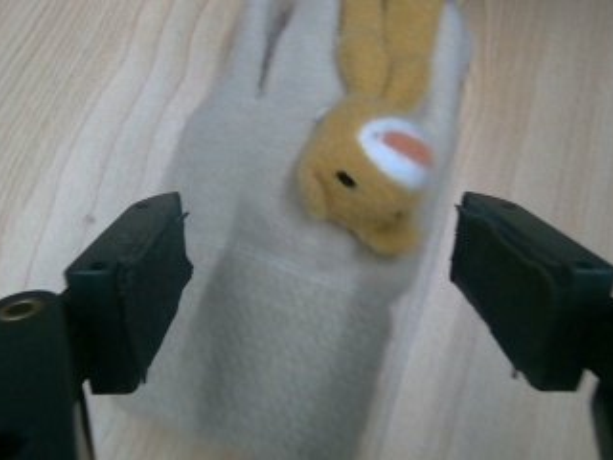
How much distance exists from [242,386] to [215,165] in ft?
0.242

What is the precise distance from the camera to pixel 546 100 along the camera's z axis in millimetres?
187

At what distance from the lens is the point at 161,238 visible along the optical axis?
0.081m

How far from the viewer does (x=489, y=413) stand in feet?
0.485

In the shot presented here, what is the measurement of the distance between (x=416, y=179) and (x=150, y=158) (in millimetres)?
107

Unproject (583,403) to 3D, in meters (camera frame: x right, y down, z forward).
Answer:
(0.099, 0.062, 0.152)

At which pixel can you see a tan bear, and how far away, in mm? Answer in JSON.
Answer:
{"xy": [376, 173], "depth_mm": 109}

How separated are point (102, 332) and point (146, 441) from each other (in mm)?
88

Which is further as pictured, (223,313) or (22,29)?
(22,29)

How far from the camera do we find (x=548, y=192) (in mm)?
174

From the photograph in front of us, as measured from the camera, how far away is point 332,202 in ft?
0.382

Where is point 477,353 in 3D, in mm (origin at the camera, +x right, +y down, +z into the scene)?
(62, 45, 153)

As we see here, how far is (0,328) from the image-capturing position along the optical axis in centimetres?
6.1

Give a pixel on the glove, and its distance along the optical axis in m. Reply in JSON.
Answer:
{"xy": [299, 317], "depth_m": 0.131}

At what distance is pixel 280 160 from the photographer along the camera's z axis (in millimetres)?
136

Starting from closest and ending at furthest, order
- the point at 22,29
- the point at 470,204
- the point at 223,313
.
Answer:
1. the point at 470,204
2. the point at 223,313
3. the point at 22,29

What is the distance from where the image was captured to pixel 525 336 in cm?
7.7

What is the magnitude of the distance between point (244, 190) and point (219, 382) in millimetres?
61

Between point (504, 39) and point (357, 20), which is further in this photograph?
point (504, 39)
